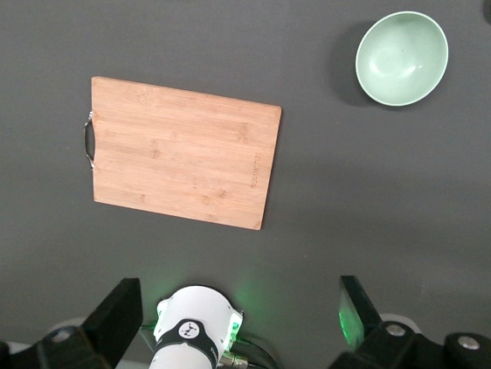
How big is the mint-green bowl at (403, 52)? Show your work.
Physical size ≈ 13.4 cm
Opposite edges: (371, 27), (433, 89)
Size in pixels = √((433 − 371)² + (89 − 27)²) = 88 px
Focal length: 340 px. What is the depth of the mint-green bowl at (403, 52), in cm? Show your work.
Depth = focal length × physical size ÷ size in pixels = 340 × 13.4 ÷ 88 = 51.8 cm
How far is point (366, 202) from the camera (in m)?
0.636
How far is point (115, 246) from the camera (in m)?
0.701
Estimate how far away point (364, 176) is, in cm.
61.9
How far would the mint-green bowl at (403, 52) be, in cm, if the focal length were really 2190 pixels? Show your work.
Depth = focal length × physical size ÷ size in pixels = 2190 × 13.4 ÷ 88 = 333.5 cm
